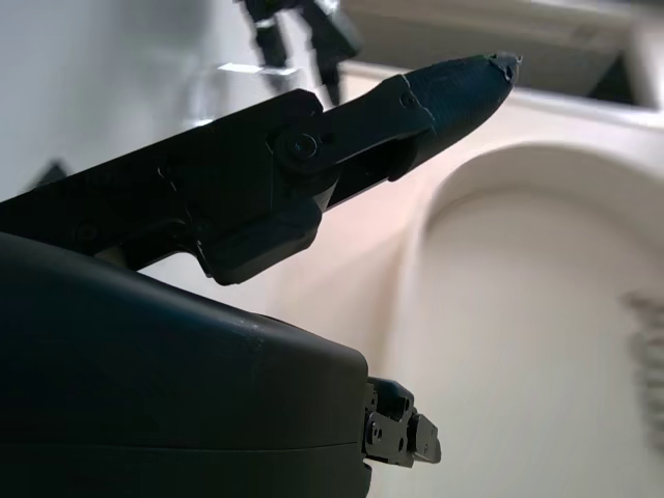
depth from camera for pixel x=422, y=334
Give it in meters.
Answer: 0.81 m
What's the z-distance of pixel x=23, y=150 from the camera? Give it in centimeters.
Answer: 20 cm
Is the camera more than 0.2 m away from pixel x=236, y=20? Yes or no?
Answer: Yes
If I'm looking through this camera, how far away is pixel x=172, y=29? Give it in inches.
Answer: 12 in
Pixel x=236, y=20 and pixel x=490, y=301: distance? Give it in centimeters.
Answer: 70 cm
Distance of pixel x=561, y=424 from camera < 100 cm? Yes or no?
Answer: Yes
